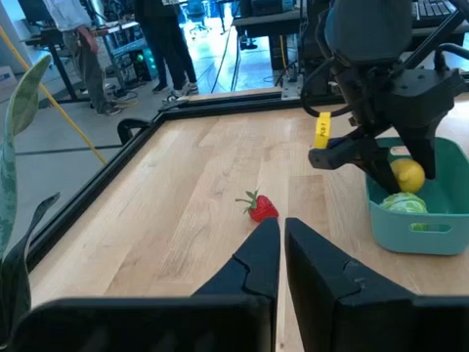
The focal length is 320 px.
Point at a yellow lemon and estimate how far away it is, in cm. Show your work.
Position in the image: (406, 169)
Edges: (402, 159), (417, 190)
Size in pixels = √((417 − 402)² + (190 − 159)²) = 34 px
Physical size ≈ 3.9 cm
Depth = focal length × physical size ÷ size in pixels = 320 × 3.9 ÷ 34 = 36.7 cm
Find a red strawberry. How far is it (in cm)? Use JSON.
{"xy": [259, 208], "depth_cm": 37.2}
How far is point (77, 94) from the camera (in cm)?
399.5
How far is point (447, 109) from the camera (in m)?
0.289
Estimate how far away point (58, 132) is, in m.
3.305
